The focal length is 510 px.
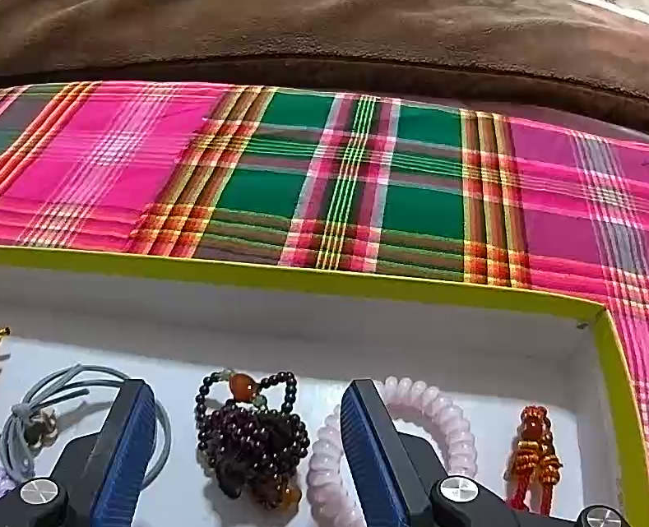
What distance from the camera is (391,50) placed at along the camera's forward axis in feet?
1.788

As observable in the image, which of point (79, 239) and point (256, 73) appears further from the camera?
point (256, 73)

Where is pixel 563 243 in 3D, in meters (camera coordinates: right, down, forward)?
(0.113, -0.009, 0.220)

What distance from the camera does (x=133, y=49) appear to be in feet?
1.830

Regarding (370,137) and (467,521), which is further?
(370,137)

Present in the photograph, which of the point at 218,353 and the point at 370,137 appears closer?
the point at 218,353

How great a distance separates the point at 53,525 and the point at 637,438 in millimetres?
149

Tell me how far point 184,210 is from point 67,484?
0.553 ft

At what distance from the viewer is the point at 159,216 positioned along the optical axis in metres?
0.226

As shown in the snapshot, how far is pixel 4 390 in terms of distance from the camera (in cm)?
15.8

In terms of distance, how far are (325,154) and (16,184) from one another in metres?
0.174

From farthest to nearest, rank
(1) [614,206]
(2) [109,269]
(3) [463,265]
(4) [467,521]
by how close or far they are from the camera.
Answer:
(1) [614,206] > (3) [463,265] > (2) [109,269] > (4) [467,521]

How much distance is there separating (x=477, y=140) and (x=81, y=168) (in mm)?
222

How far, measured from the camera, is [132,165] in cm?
25.3

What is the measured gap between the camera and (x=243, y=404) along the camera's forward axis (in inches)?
5.58

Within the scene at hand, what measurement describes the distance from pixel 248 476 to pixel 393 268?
10.7 centimetres

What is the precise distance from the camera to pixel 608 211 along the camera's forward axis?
237 millimetres

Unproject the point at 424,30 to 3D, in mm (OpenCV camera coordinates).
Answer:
(128, -277, 555)

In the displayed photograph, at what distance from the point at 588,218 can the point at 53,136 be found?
0.311 m

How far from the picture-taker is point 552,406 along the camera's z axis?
0.164m

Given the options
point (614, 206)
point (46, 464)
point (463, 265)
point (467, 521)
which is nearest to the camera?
point (467, 521)

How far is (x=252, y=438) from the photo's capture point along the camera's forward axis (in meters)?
0.130

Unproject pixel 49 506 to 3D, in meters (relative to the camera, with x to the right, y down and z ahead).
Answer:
(-0.043, 0.040, 0.067)
